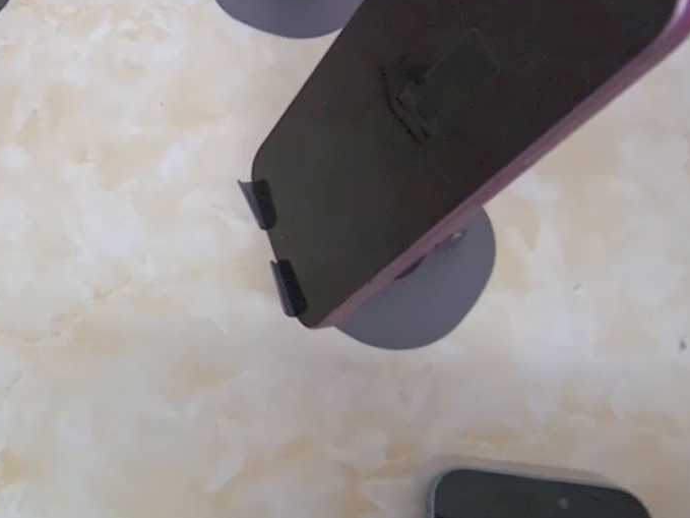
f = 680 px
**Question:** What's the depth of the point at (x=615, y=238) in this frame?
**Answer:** About 32.0 cm from the camera.

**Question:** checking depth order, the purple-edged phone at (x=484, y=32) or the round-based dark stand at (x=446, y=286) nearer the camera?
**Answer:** That's the purple-edged phone.

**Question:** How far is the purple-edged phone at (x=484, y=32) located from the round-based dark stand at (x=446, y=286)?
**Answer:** Roughly 12.9 cm.

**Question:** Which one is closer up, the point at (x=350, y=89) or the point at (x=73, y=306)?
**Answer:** The point at (x=350, y=89).

